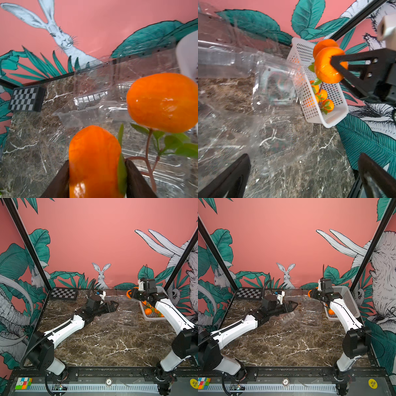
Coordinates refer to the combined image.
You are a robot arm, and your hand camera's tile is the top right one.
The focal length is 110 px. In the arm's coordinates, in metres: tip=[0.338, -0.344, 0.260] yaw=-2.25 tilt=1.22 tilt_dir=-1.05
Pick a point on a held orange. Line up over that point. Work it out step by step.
Held orange: pixel (325, 68)
Where the gripper would land: (224, 169)
Error right in the picture ~ 0.043 m
Error up in the picture ~ 0.128 m
Picture right, in the arm's axes = (cos(yaw), sin(yaw)) = (cos(-2.25), sin(-2.25)) = (-0.628, -0.778)
Picture up, in the arm's axes = (-sin(yaw), cos(yaw)) = (0.778, -0.628)
Move = error right * picture right + error up * picture up = 0.043 * (-0.628, -0.778) + 0.128 * (0.778, -0.628) = (0.073, -0.114) m
New position = tip + move = (0.338, -0.344) + (0.073, -0.114) = (0.411, -0.458) m
Length of the move = sqrt(0.073**2 + (-0.114)**2) = 0.135 m
Already lined up (within 0.02 m)? 0.135 >= 0.02, so no
